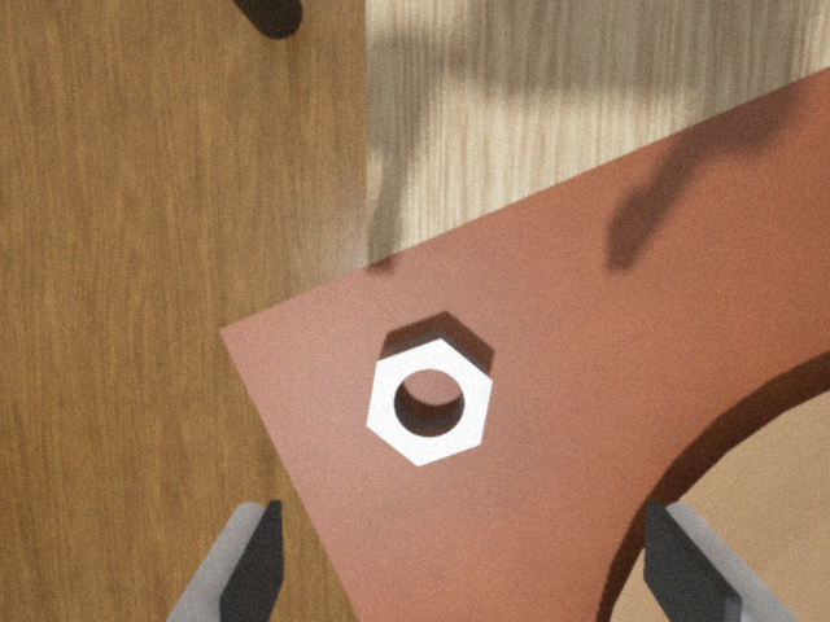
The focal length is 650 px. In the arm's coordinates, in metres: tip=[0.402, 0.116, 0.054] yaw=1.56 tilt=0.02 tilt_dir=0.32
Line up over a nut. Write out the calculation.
Nut: pixel (436, 430)
Where the gripper would land: (437, 368)
Error right in the image ≈ -0.001 m
Error up in the image ≈ -0.019 m
Image right, in the arm's axes = (cos(yaw), sin(yaw)) = (cos(1.56), sin(1.56)) = (0.011, 1.000)
Image up, in the arm's axes = (-sin(yaw), cos(yaw)) = (-1.000, 0.011)
Move = error right × image right + error up × image up = -0.001 × (0.011, 1.000) + (-0.019) × (-1.000, 0.011) = (0.019, -0.001) m
Goal = tip + move = (0.402, 0.116) + (0.019, -0.001) = (0.421, 0.115) m
Length of the move = √(0.019² + (-0.001)²) = 0.019 m
Lined up to begin with (within 0.02 m)? 0.019 < 0.02, so yes
